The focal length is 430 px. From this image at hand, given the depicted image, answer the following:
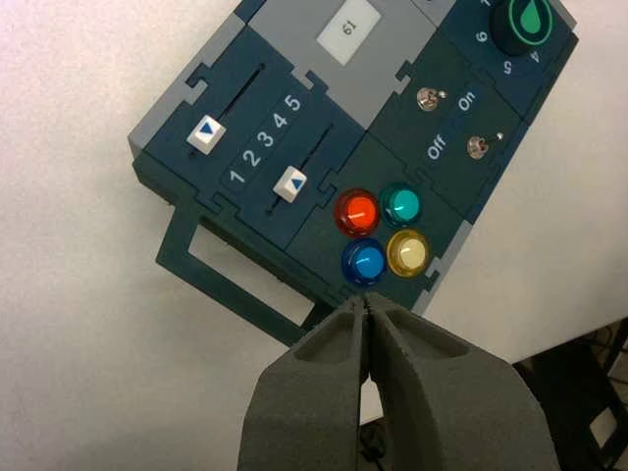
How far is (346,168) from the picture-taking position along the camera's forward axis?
0.920 feet

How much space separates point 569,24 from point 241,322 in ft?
1.215

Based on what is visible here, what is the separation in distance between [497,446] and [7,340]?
319 mm

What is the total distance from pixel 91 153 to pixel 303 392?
28.6 centimetres

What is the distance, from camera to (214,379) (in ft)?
1.082

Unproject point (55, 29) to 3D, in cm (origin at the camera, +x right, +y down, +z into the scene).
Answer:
(-17.3, -13.9, 29.5)

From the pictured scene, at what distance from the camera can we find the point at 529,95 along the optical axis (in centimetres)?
33.2

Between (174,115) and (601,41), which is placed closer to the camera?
(174,115)

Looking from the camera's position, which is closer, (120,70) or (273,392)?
(273,392)

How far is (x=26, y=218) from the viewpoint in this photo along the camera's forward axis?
11.40 inches

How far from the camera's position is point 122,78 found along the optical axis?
0.310m

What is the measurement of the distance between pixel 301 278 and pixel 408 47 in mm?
178

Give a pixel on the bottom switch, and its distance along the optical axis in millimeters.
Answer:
(477,147), 314 millimeters

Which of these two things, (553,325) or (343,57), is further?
(553,325)

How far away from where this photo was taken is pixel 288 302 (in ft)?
1.135

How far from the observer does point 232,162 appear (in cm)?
25.6

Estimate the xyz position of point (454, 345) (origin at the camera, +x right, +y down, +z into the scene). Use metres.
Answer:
(0.031, 0.024, 0.091)

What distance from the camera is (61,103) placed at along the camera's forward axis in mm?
297
